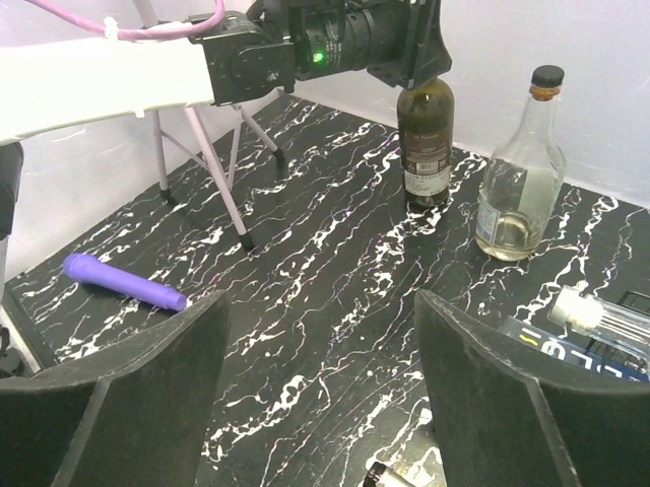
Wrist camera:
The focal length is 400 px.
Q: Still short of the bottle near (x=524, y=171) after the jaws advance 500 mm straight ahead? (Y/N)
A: N
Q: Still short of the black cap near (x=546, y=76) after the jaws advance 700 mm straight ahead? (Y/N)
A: N
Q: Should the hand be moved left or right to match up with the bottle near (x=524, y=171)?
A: right
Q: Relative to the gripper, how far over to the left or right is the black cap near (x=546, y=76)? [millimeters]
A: Roughly 220 mm to the right for the black cap near (x=546, y=76).
